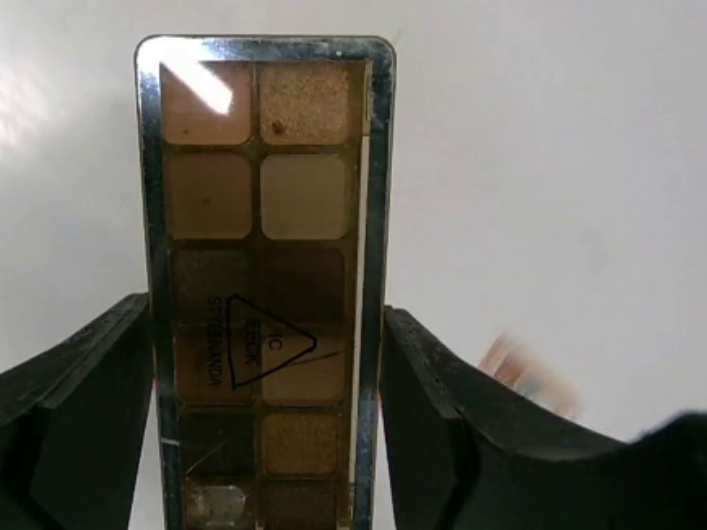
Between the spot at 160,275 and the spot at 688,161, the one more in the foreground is the spot at 160,275.
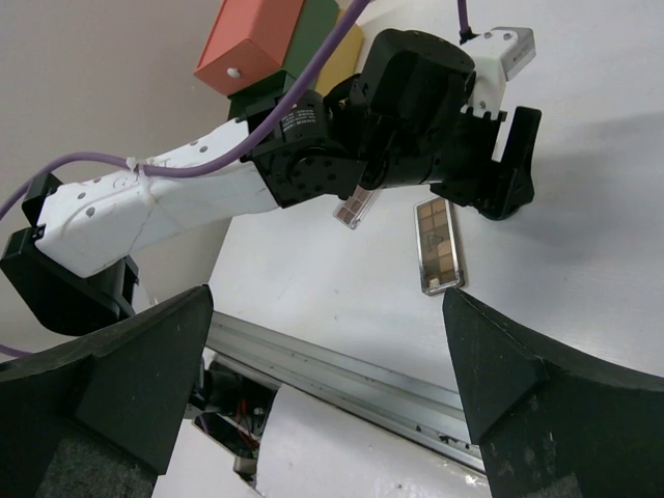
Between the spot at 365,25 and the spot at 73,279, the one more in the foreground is the spot at 73,279.
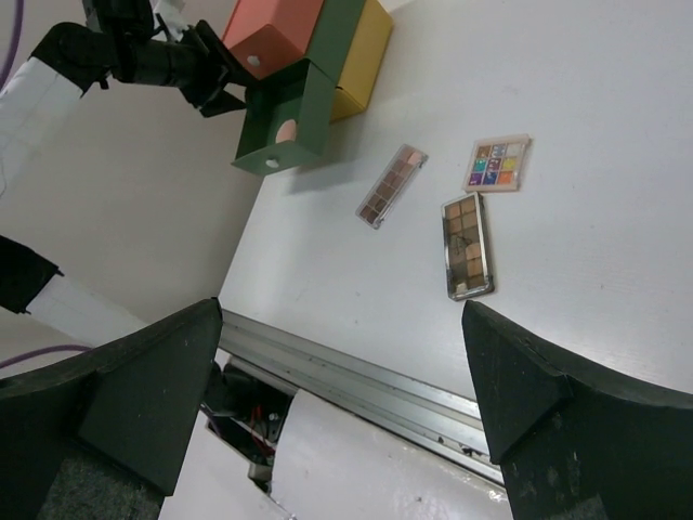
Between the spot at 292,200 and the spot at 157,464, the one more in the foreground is the spot at 157,464.
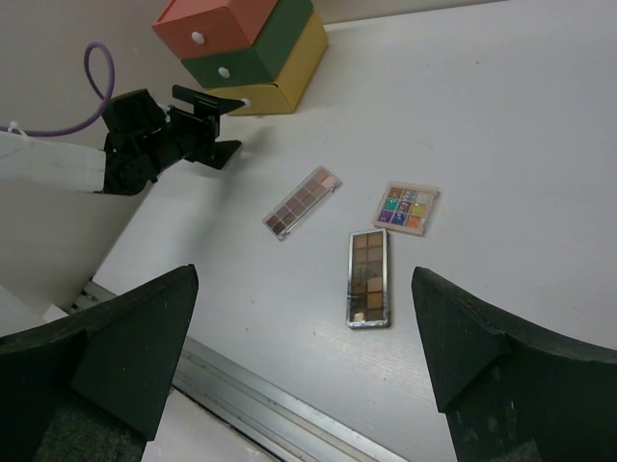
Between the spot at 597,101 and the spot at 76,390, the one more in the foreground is the spot at 76,390.
